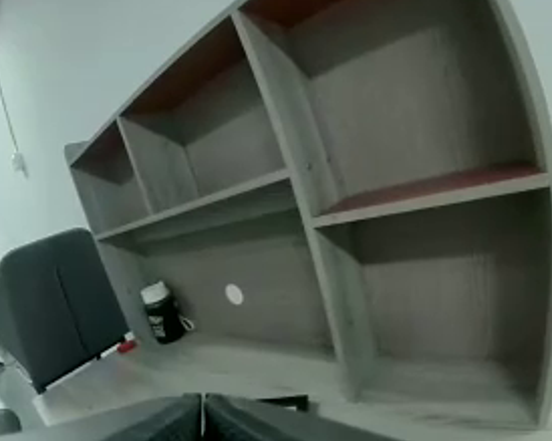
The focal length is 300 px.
Using depth, how far is pixel x=194, y=170 from pixel x=434, y=212?

Around 45.1cm, point to point.

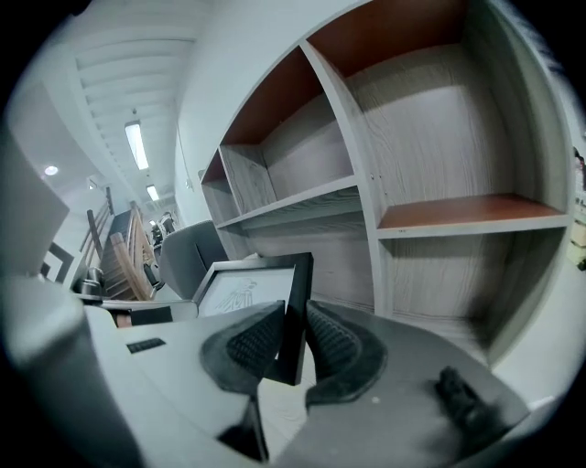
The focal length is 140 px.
Using depth, how far is pixel x=406, y=246 from pixel x=286, y=222?

Around 33.6cm, point to point.

